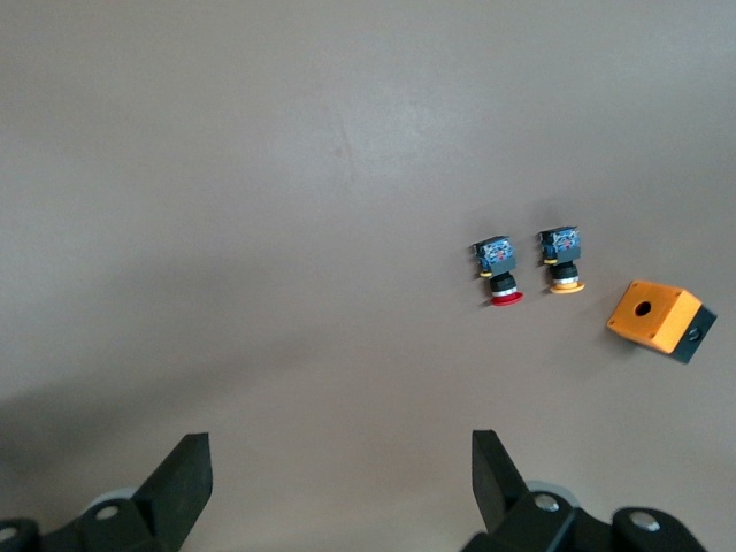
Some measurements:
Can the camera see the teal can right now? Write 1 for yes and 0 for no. 0
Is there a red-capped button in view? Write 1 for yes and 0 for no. 1
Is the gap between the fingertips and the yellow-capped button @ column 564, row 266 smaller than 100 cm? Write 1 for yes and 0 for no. 1
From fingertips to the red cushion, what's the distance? not in this picture
